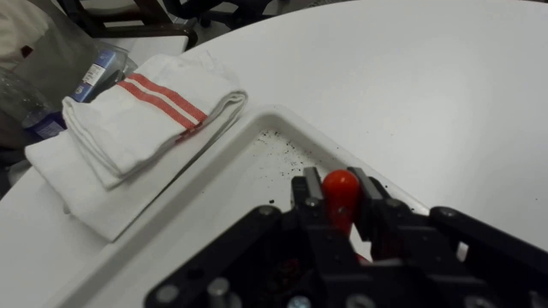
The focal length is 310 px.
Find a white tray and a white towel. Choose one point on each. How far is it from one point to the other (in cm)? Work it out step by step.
White tray: pixel (238, 176), depth ≈ 31.2 cm
White towel: pixel (170, 97), depth ≈ 32.4 cm
Gap in the image plane ≈ 10.8 cm
Depth gap = 32.4 - 31.2 = 1.2 cm
Distance = √(gap in the image plane² + depth gap²) = √(10.8² + 1.2²) = 10.9 cm
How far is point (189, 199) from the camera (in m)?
0.302
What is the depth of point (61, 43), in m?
0.571
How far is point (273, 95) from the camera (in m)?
0.359
